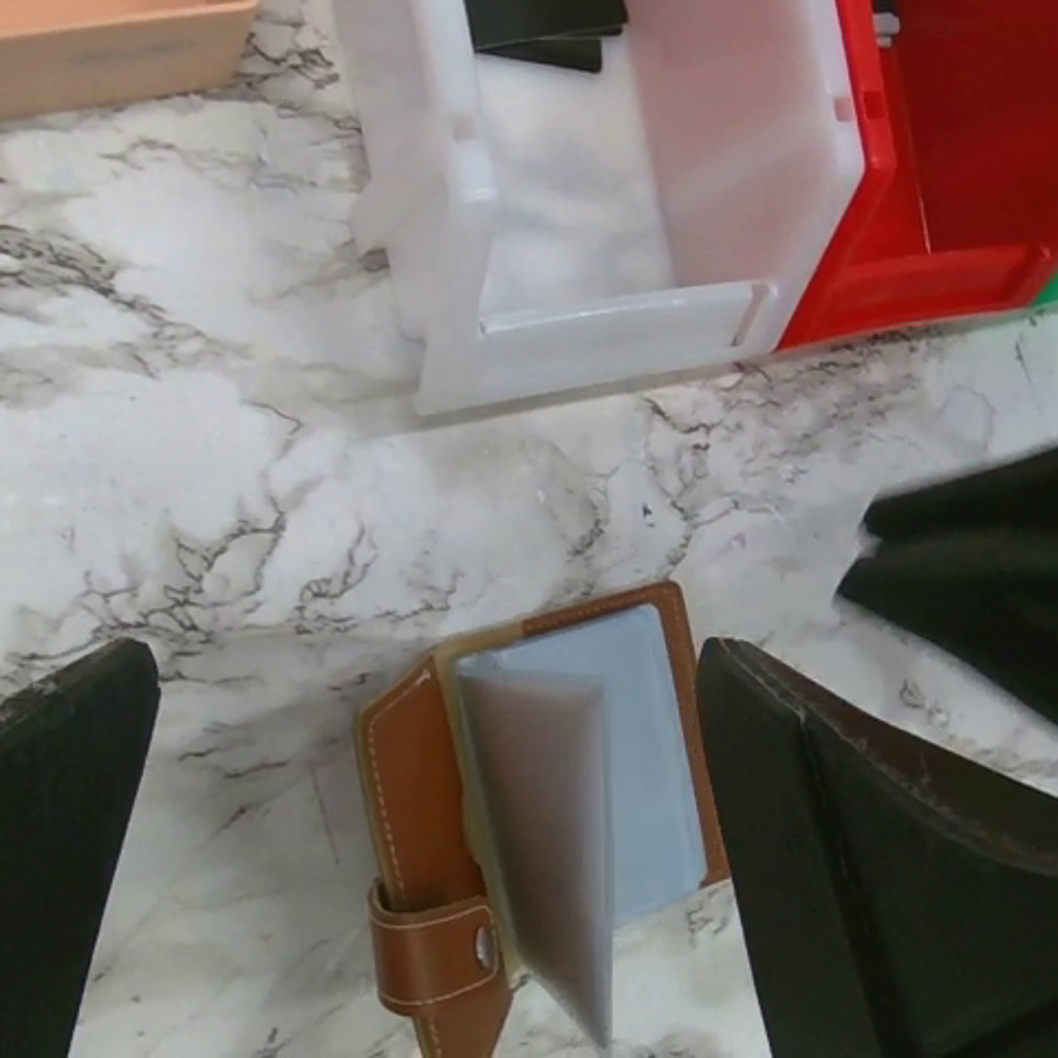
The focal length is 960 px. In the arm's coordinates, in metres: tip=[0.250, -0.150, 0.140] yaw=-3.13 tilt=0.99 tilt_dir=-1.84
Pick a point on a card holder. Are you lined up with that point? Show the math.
Card holder: at (477, 931)
Going straight down, the gripper lands at: (265, 633)
Gap right in the image ≈ 0.037 m
Gap up in the image ≈ -0.066 m
Image right, in the arm's axes = (cos(yaw), sin(yaw)) = (cos(-3.13), sin(-3.13)) = (-1.000, -0.012)
Image up, in the arm's axes = (-sin(yaw), cos(yaw)) = (0.012, -1.000)
Move = gap right · image right + gap up · image up = 0.037 · (-1.000, -0.012) + (-0.066) · (0.012, -1.000) = (-0.038, 0.066) m
Target = tip + move = (0.250, -0.150) + (-0.038, 0.066) = (0.212, -0.084) m
Length of the move = √((-0.038)² + 0.066²) = 0.076 m
Lined up (within 0.02 m)? 0.076 ≥ 0.02, so no
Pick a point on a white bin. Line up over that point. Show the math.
White bin: at (600, 210)
Going straight down, the gripper lands at: (265, 633)
Gap right in the image ≈ 0.106 m
Gap up in the image ≈ 0.137 m
Image right, in the arm's axes = (cos(yaw), sin(yaw)) = (cos(-3.13), sin(-3.13)) = (-1.000, -0.012)
Image up, in the arm's axes = (-sin(yaw), cos(yaw)) = (0.012, -1.000)
Move = gap right · image right + gap up · image up = 0.106 · (-1.000, -0.012) + 0.137 · (0.012, -1.000) = (-0.104, -0.138) m
Target = tip + move = (0.250, -0.150) + (-0.104, -0.138) = (0.146, -0.288) m
Length of the move = √((-0.104)² + (-0.138)²) = 0.173 m
Lined up before moving (within 0.02 m)? 0.173 ≥ 0.02, so no
